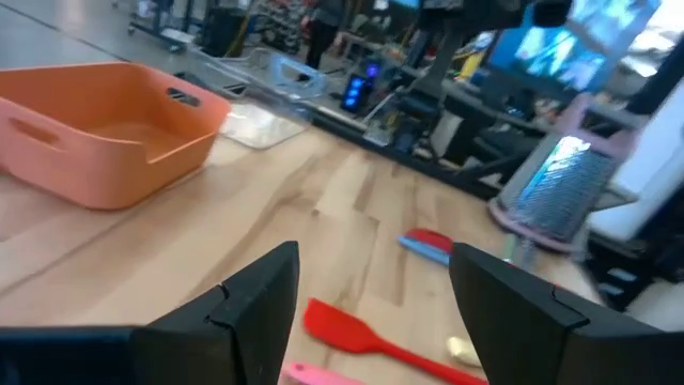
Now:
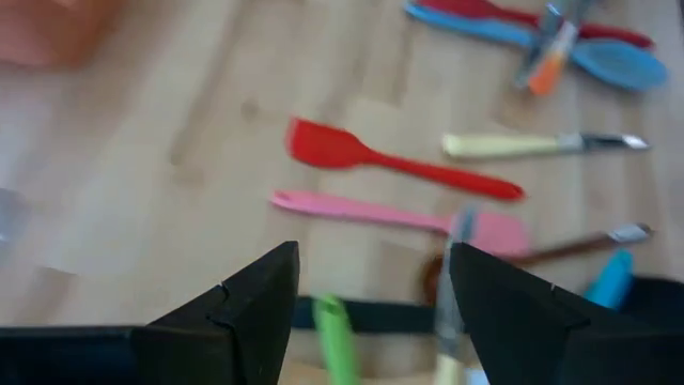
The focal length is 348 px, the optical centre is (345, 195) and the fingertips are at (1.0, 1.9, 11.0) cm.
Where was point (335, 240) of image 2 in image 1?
out of view
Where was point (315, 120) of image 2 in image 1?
[329, 303]
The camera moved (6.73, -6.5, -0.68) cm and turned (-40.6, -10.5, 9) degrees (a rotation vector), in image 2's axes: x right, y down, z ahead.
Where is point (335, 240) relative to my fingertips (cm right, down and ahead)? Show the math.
Match in image 1: out of view, so can't triangulate
Estimated depth ≈ 26.8 cm
Right of the camera = (x − centre x) × depth / focal length = (335 − 345) × 26.8 / 348 = -0.8 cm
Down from the camera = (y − centre y) × depth / focal length = (240 − 195) × 26.8 / 348 = 3.5 cm
From the fingertips = (right, down, depth) − fingertips = (-0.8, 3.5, 26.8) − (1.0, 1.9, 11.0) = (-1.8, 1.6, 15.8) cm
Between the fingers? no
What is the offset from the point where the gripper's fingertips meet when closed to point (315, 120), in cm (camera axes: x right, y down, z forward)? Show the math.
Match in image 1: (329, 303)
Lens distortion: small
Without the rotation = (329, 303) rotated by (40.6, 10.5, -9) degrees = (393, 40)
Shift in y = 40 − 120 = -80 px
Pixels from centre = 40 − 195 = -155 px
Depth = (focal length × move down − pixels from centre × move ahead) / shift = (348 × (-6.5) − (-155) × (-0.68)) / (-80) = (-2262 − 105.4) / (-80) = -2367.4 / (-80) = 29.6 cm
Right of the camera = (x − centre x) × depth / focal length = (315 − 345) × 29.6 / 348 = -2.6 cm
Down from the camera = (y − centre y) × depth / focal length = (120 − 195) × 29.6 / 348 = -6.4 cm
From the fingertips = (right, down, depth) − fingertips = (-2.6, -6.4, 29.6) − (1.0, 1.9, 11.0) = (-3.6, -8.3, 18.6) cm
Between the fingers? no
